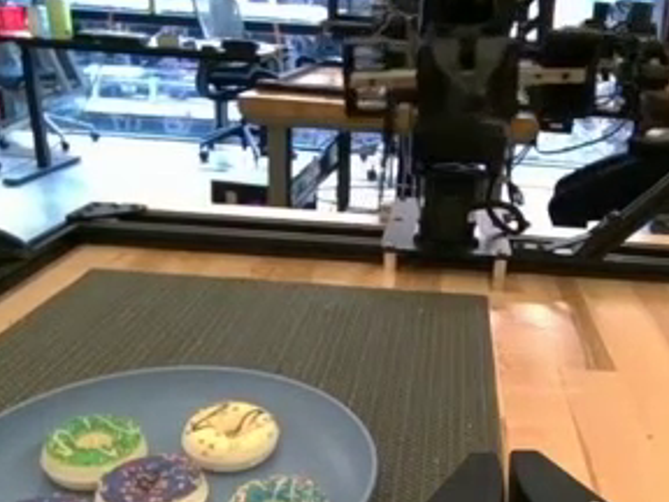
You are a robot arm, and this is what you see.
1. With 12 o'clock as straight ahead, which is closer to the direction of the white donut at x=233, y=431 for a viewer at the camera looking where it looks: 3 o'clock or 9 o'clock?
9 o'clock
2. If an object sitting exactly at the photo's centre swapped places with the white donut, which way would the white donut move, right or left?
right
